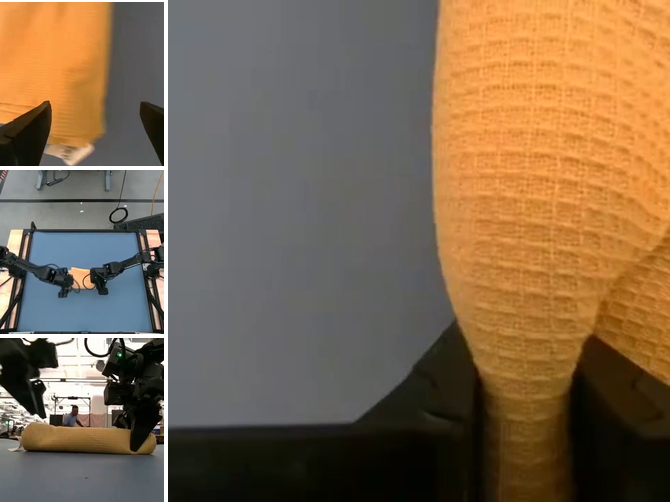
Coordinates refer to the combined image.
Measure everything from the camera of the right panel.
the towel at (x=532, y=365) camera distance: 3 inches
